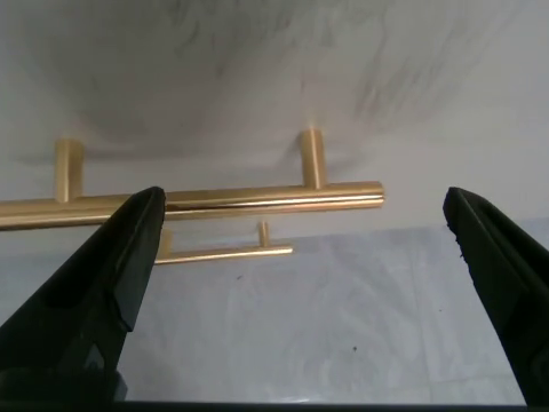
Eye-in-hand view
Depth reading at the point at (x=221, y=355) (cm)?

49.7

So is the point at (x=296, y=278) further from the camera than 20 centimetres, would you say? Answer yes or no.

Yes.

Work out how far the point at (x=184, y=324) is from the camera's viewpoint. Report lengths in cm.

50.1

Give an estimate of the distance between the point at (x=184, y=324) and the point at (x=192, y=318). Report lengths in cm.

1.3

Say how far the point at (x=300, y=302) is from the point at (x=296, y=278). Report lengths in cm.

3.3

